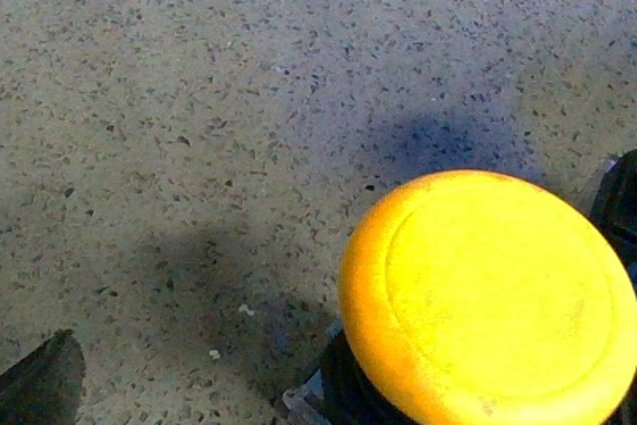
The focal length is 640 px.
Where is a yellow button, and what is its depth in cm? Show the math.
Pixel: (488, 305)
Endpoints: (359, 224), (620, 398)
Size in pixels = √((620 - 359)² + (398 - 224)²) = 314 px
True size ≈ 3.7 cm
Depth = focal length × true size / size in pixels = 640 × 3.7 / 314 = 7.5 cm
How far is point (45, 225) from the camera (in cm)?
16.3
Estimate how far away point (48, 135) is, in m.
0.181
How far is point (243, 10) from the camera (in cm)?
21.5
